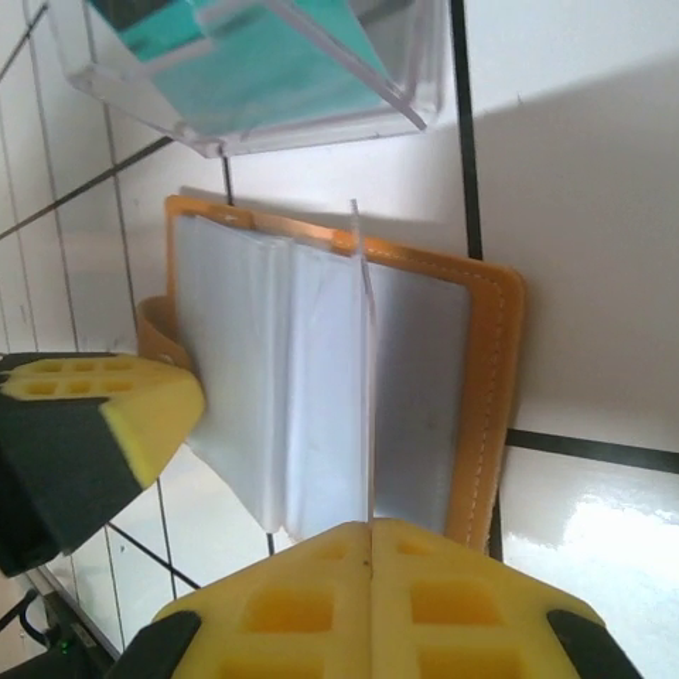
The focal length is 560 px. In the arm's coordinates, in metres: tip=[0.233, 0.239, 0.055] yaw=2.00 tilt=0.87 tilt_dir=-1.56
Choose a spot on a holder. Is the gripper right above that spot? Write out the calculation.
Holder: at (494, 384)
Going straight down, the gripper lands at: (523, 476)
Error right in the picture ~ -0.005 m
Error up in the picture ~ 0.021 m
Picture right, in the arm's axes = (cos(yaw), sin(yaw)) = (cos(2.00), sin(2.00)) = (-0.416, 0.909)
Picture up, in the arm's axes = (-sin(yaw), cos(yaw)) = (-0.909, -0.416)
Move = error right * picture right + error up * picture up = -0.005 * (-0.416, 0.909) + 0.021 * (-0.909, -0.416) = (-0.017, -0.013) m
Target = tip + move = (0.233, 0.239) + (-0.017, -0.013) = (0.216, 0.226) m
Length of the move = sqrt((-0.017)**2 + (-0.013)**2) = 0.021 m
Lined up (within 0.02 m)? 0.021 >= 0.02, so no
